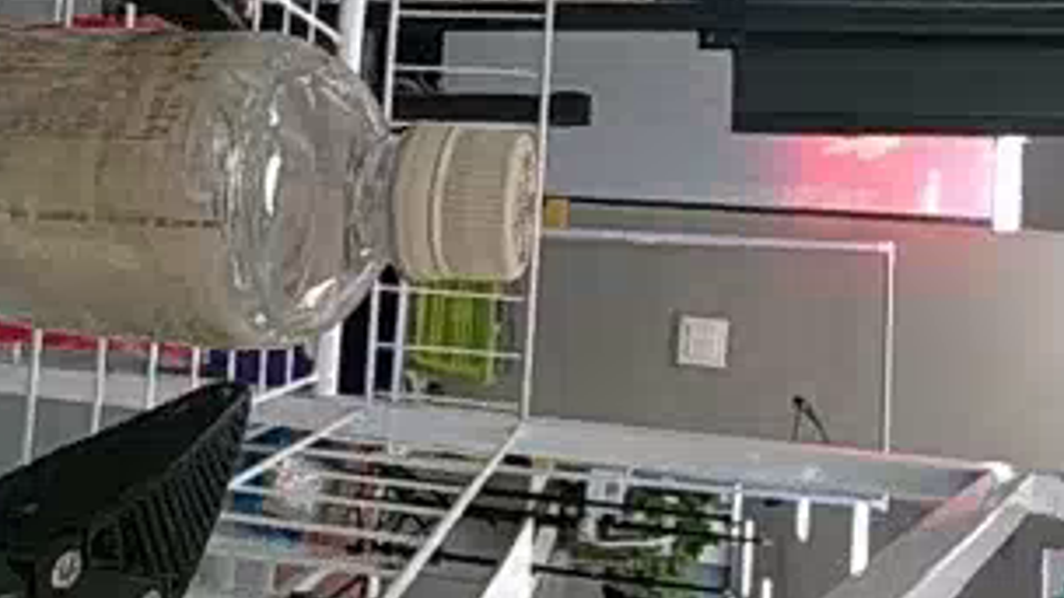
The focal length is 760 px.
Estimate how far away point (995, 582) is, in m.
2.704
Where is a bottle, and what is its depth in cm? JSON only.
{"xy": [138, 183], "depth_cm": 12.7}
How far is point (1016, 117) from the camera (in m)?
1.226
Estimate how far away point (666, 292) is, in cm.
194.5
